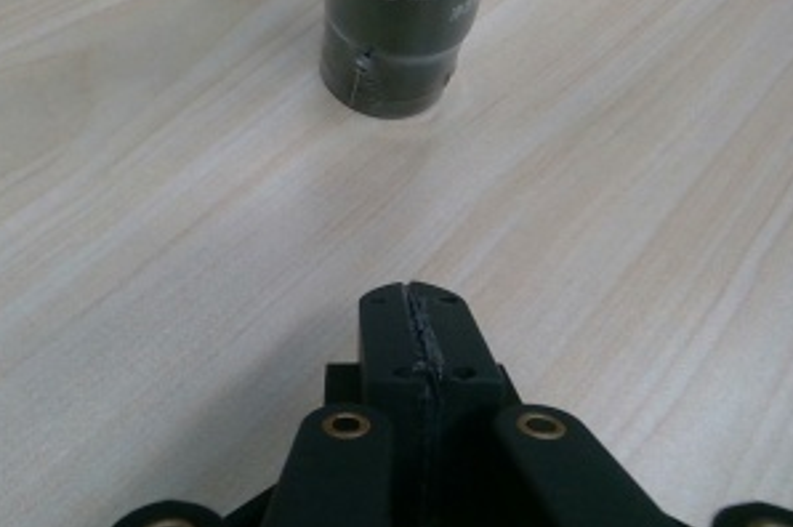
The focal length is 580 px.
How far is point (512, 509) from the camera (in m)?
0.067
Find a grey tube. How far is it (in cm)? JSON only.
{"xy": [403, 35], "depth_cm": 13.4}
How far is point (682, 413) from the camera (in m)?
0.136
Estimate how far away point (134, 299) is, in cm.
13.1
